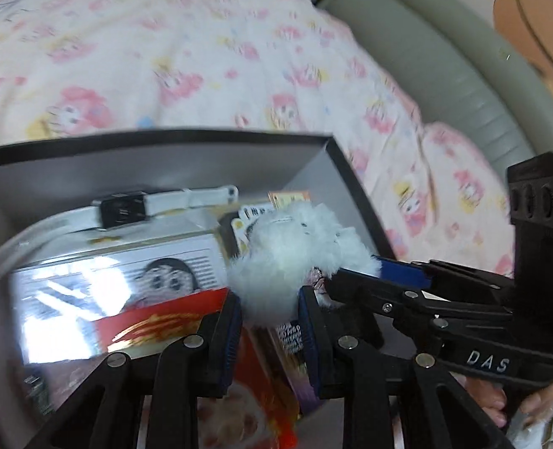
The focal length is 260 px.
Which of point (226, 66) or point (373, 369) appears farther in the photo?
point (226, 66)

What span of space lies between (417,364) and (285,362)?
5.61 inches

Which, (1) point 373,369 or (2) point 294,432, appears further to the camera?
(2) point 294,432

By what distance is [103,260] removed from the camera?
0.148 meters

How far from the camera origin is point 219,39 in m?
0.408

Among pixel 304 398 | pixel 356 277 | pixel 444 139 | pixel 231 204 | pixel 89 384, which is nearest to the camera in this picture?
pixel 89 384

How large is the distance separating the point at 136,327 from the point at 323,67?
59.5 centimetres

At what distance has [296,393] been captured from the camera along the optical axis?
0.575 feet

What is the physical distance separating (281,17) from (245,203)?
660 mm

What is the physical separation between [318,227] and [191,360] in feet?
0.335

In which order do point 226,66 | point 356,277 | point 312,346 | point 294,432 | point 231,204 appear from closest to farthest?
point 312,346 < point 356,277 < point 294,432 < point 231,204 < point 226,66

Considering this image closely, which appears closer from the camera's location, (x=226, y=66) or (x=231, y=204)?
(x=231, y=204)

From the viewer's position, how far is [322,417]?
0.177m

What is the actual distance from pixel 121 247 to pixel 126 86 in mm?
225

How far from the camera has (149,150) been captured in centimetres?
15.1

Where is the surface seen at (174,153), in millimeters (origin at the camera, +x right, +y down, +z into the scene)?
(-71, -50, 167)

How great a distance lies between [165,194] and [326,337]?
17.6 centimetres

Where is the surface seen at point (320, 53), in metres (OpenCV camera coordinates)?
(0.111, -0.422, 0.529)

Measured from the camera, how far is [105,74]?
240 mm

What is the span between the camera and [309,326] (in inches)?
3.53

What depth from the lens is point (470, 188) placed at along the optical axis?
1.344ft

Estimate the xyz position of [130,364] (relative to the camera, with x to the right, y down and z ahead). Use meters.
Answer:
(-0.047, 0.045, 0.065)

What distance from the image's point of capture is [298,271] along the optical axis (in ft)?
0.397
